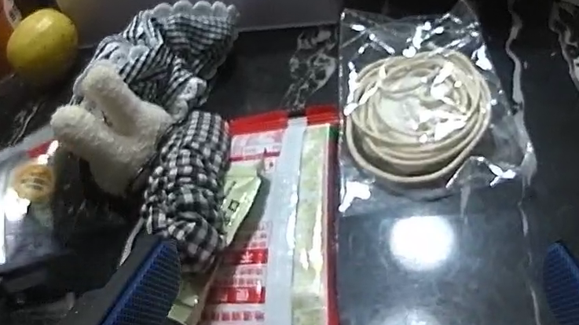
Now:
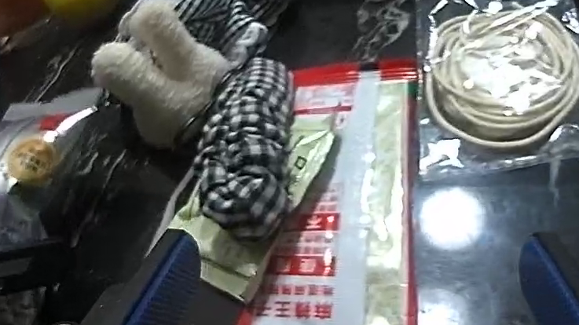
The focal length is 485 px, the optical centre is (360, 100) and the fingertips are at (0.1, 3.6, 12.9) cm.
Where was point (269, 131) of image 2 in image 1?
[202, 181]
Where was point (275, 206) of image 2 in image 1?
[208, 245]
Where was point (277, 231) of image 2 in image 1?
[214, 266]
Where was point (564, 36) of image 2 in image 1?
[473, 74]
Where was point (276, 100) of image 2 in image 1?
[209, 151]
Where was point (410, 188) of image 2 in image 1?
[331, 223]
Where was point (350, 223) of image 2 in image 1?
[278, 256]
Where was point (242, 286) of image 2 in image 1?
[186, 314]
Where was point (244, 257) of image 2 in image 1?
[187, 290]
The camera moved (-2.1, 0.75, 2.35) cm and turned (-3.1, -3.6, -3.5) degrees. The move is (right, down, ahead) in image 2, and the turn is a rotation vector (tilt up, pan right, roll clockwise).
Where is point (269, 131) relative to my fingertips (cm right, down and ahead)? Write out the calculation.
In image 1: (202, 181)
Lens distortion: too large to triangulate
Depth ≈ 16.2 cm
Right of the camera = (x − centre x) × depth ÷ focal length = (269 − 360) × 16.2 ÷ 485 = -3.0 cm
Down from the camera = (y − centre y) × depth ÷ focal length = (131 − 100) × 16.2 ÷ 485 = 1.0 cm
Offset = (right, down, depth) − fingertips = (-3.0, 1.0, 16.2) − (0.1, 3.6, 12.9) = (-3.1, -2.6, 3.3) cm
Between the fingers? no
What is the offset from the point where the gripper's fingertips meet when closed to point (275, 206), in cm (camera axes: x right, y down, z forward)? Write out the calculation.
In image 1: (208, 245)
Lens distortion: too large to triangulate
Depth ≈ 14.7 cm
Right of the camera = (x − centre x) × depth ÷ focal length = (275 − 360) × 14.7 ÷ 485 = -2.6 cm
Down from the camera = (y − centre y) × depth ÷ focal length = (206 − 100) × 14.7 ÷ 485 = 3.2 cm
Offset = (right, down, depth) − fingertips = (-2.6, 3.2, 14.7) − (0.1, 3.6, 12.9) = (-2.7, -0.4, 1.8) cm
Between the fingers? no
